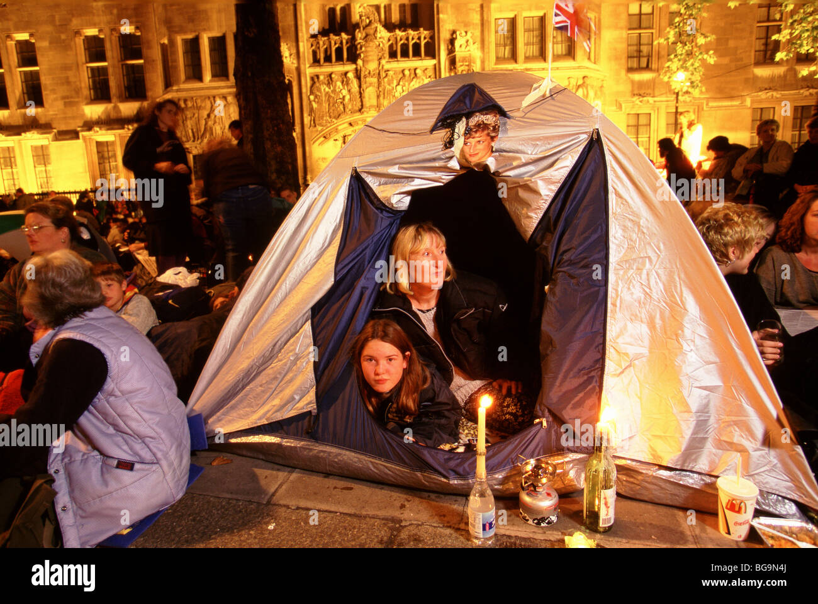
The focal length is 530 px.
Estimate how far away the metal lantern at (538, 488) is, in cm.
272.5
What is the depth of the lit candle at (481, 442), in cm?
243.8
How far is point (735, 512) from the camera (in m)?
2.56
